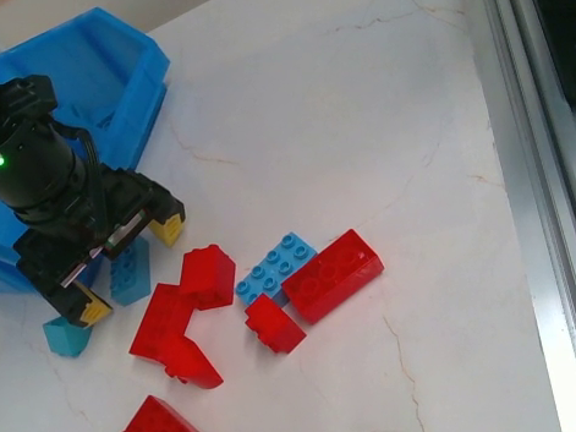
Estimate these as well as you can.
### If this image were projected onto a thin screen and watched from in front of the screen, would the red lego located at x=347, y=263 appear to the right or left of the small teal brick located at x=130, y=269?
Right

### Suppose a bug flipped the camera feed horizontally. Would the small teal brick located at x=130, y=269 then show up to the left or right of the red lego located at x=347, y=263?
Right

